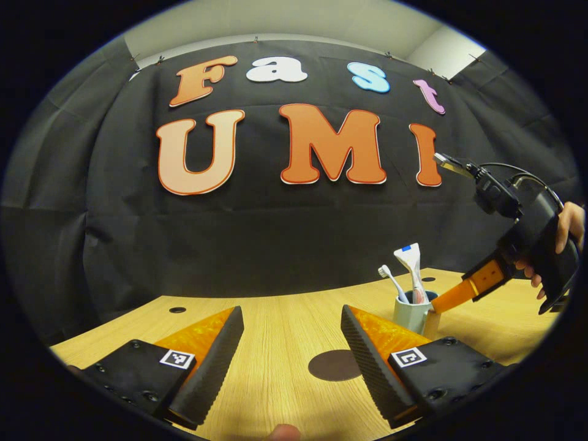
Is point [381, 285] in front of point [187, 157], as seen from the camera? Nope.
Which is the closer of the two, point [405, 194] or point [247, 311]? Point [247, 311].
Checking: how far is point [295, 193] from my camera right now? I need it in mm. 573 mm.
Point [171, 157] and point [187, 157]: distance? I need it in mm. 58 mm.
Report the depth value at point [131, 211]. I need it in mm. 480 mm.
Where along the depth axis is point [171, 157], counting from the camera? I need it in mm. 502 mm.
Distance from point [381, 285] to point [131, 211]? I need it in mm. 885 mm.
